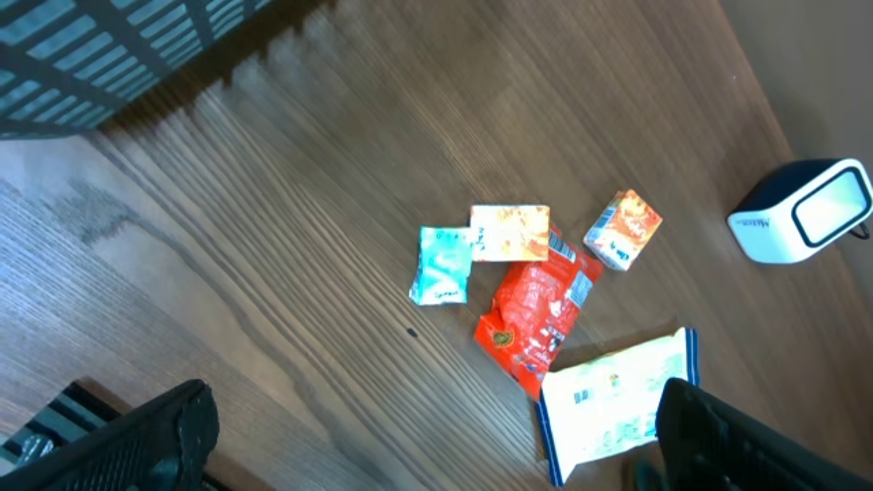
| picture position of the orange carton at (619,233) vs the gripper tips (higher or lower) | higher |
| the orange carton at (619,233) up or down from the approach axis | down |
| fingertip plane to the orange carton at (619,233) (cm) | 35.5 |
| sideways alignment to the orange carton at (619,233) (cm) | right: 19.3 |
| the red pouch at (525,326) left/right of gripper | right |
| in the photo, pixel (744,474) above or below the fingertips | below |
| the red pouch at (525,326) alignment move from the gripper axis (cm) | right: 8.6; down: 18.7 |
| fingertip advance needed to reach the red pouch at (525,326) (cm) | 28.2 |
